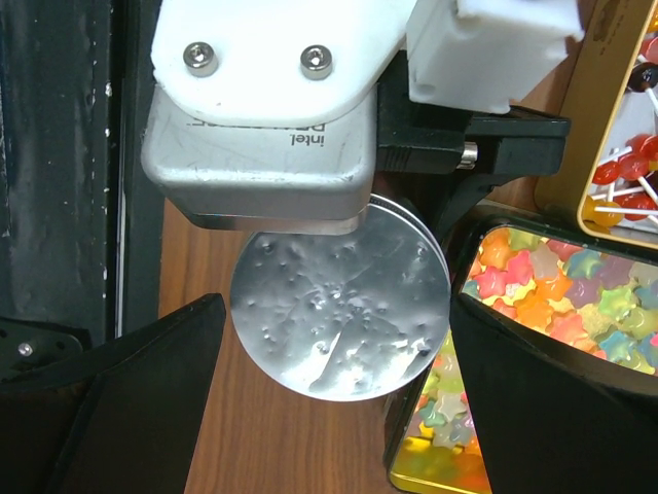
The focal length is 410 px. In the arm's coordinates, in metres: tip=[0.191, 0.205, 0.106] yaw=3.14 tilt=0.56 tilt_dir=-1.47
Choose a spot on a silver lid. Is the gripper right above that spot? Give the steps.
Silver lid: at (341, 316)
Going straight down, the gripper lands at: (334, 298)
Error right in the image ≈ 0.003 m
Error up in the image ≈ -0.007 m
Image right, in the arm's axes = (cos(yaw), sin(yaw)) = (cos(3.14), sin(3.14)) = (-1.000, 0.002)
Image up, in the arm's axes = (-sin(yaw), cos(yaw)) = (-0.002, -1.000)
Move = error right × image right + error up × image up = 0.003 × (-1.000, 0.002) + (-0.007) × (-0.002, -1.000) = (-0.003, 0.007) m
Target = tip + move = (0.191, 0.205) + (-0.003, 0.007) = (0.188, 0.212) m
Length of the move = √((-0.003)² + 0.007²) = 0.008 m
Lined up (within 0.02 m)? 0.008 < 0.02, so yes
